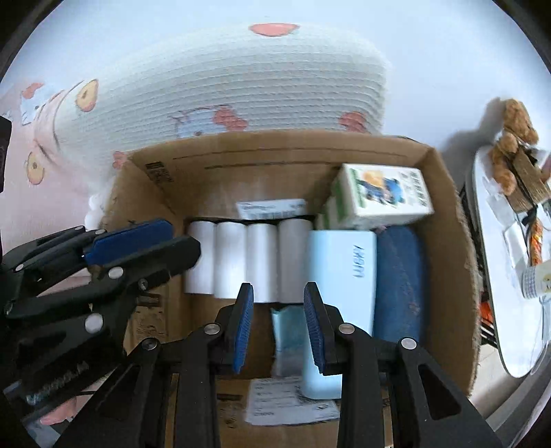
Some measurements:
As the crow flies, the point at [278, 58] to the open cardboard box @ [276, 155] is 11 cm.
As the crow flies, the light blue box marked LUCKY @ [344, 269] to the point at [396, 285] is 5 cm.
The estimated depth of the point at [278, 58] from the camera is 16 cm.
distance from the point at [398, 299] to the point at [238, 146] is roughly 18 cm
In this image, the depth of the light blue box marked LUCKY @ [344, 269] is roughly 15 cm.
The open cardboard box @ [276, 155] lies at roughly 17 cm from the camera.
